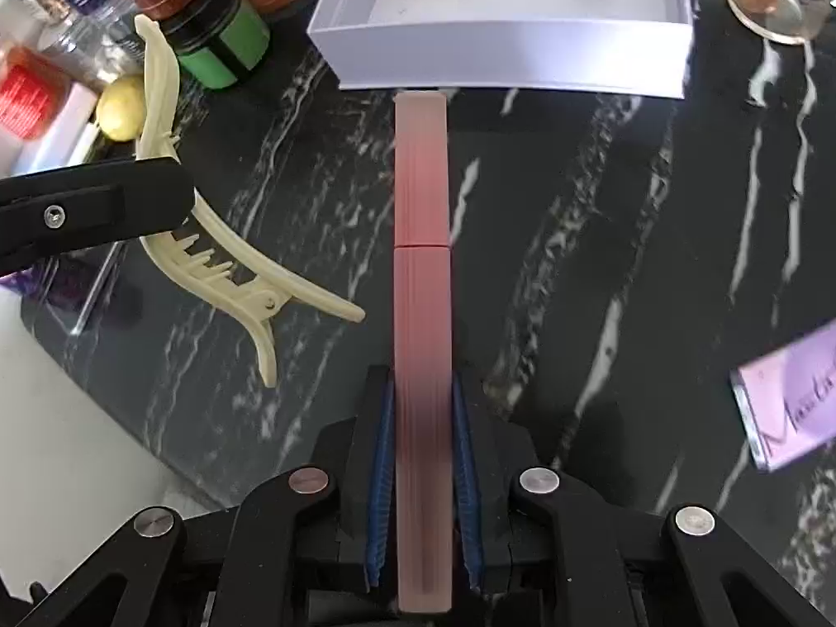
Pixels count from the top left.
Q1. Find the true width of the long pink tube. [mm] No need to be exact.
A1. 13 mm

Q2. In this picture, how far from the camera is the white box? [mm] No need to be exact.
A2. 277 mm

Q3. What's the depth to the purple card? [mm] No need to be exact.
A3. 177 mm

